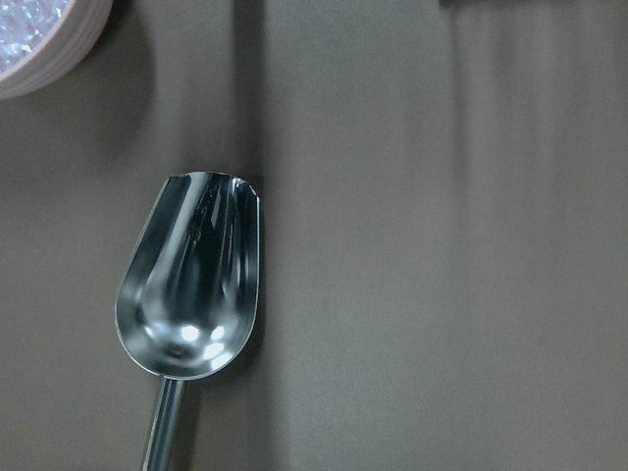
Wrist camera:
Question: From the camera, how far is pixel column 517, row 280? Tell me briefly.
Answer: Roughly 345 mm from the viewpoint.

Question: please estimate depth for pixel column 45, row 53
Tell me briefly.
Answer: That's 269 mm.

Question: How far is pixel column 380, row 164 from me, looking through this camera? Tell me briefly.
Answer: The depth is 342 mm.

